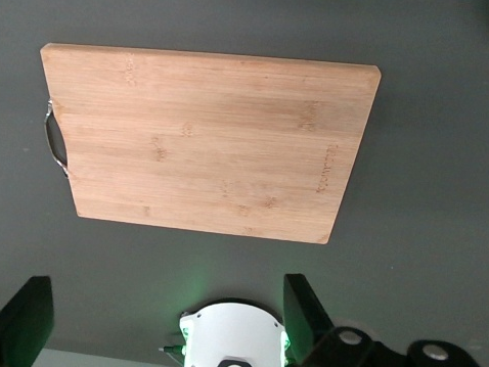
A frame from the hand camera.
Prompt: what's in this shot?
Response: A light wood board with a metal handle lies on a dark grey surface, with a rounded white device with green lights and black gripper parts along the bottom edge.

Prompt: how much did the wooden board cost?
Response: Can't tell from the photo.

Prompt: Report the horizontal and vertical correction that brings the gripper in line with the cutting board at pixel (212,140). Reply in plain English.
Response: Move 2.9 centimeters to the right and 4.9 centimeters up.

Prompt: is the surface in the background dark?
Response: Yes, it's dark grey.

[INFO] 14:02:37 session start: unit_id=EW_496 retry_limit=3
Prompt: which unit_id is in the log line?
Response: EW_496

